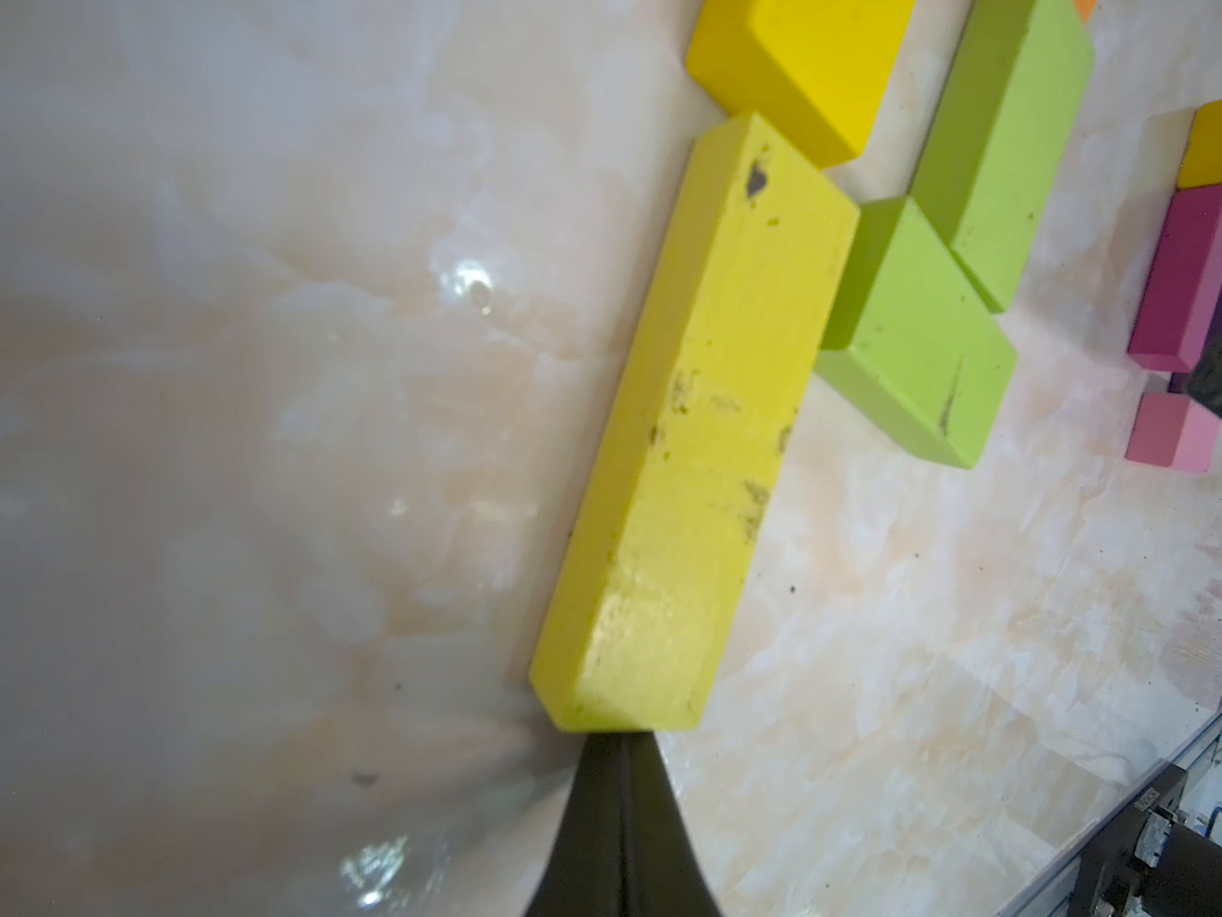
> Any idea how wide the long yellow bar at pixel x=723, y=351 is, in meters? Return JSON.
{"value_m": 0.027}
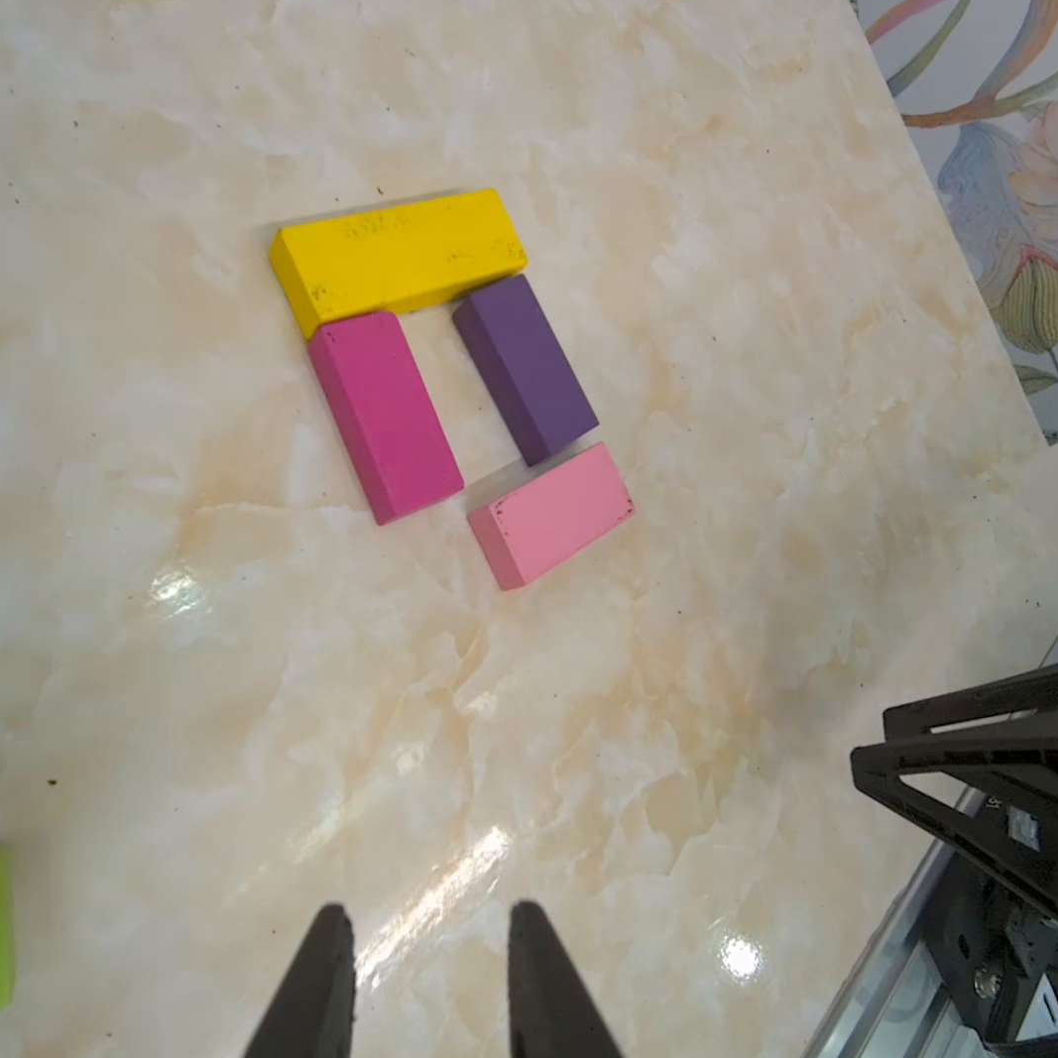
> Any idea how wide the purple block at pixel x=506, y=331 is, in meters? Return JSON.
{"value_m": 0.031}
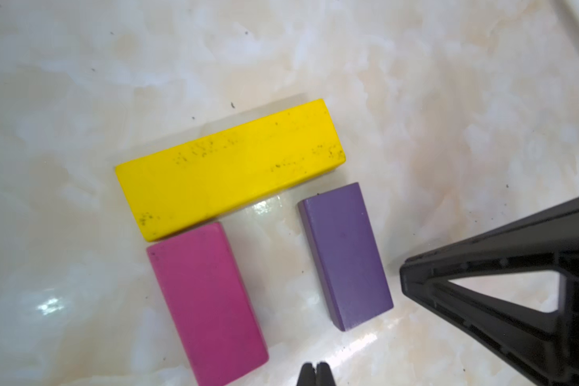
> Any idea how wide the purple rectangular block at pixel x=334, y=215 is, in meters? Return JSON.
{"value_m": 0.030}
